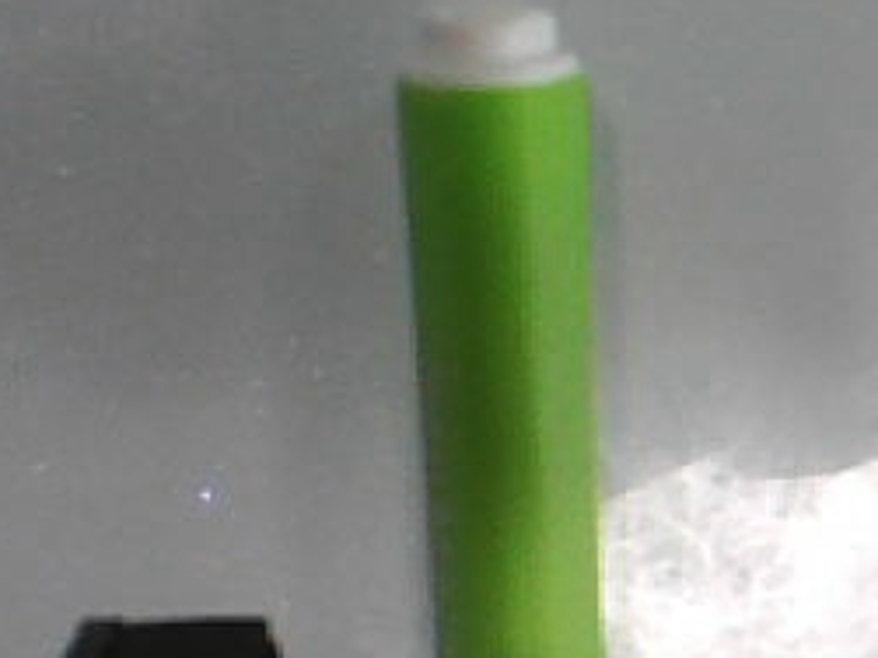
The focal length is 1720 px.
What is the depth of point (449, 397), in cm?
14.7
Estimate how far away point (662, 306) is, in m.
0.156
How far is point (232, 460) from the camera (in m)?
0.157
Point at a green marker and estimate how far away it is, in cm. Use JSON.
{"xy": [494, 106], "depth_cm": 13.8}
